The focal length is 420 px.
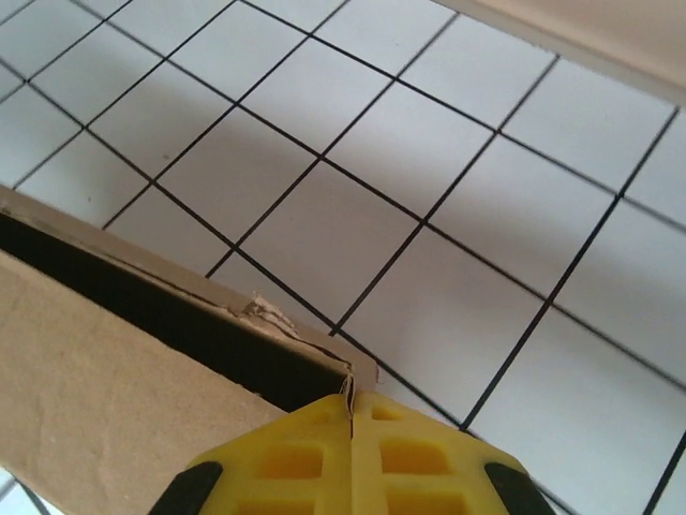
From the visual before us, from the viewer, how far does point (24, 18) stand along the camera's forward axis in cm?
45.0

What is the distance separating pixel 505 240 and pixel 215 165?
23.4 cm

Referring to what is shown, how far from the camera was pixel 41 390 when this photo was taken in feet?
0.415

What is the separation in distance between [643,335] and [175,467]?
0.278 metres

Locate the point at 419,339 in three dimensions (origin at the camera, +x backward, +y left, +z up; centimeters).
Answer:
(-27.7, -5.0, -5.1)

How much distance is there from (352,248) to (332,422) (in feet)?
0.766

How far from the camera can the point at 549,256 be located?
290 millimetres

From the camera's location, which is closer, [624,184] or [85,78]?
[624,184]

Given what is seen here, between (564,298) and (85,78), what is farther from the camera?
(85,78)

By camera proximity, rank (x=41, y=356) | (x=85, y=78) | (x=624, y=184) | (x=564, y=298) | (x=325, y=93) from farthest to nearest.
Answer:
(x=85, y=78) > (x=325, y=93) > (x=624, y=184) > (x=564, y=298) > (x=41, y=356)

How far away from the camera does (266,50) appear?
39.4 cm

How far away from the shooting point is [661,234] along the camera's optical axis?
0.943ft

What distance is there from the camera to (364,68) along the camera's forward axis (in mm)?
373

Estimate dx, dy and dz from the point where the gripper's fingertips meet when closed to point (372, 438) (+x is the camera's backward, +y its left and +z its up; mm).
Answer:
(23, -3, 5)

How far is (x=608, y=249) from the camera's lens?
28.7 cm

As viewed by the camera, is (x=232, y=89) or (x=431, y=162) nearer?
(x=431, y=162)

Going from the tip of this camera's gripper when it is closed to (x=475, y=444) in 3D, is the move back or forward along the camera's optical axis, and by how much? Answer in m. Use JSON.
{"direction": "back", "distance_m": 0.025}

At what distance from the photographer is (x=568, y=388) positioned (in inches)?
10.08

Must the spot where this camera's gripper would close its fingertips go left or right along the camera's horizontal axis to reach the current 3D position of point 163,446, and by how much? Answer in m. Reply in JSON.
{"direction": "left", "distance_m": 0.052}

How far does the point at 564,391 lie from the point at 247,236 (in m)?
0.238

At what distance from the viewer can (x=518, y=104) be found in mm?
341

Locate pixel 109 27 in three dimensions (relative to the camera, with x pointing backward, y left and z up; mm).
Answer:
(-431, 240, 241)

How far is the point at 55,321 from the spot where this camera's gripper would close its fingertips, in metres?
0.099

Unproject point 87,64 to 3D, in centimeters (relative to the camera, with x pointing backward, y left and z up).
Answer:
(-41.2, 25.1, 19.4)

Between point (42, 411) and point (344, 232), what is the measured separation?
21.8 cm

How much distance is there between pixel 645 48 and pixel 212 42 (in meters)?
0.379

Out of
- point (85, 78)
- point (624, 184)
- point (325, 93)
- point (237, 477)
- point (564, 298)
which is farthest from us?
point (85, 78)
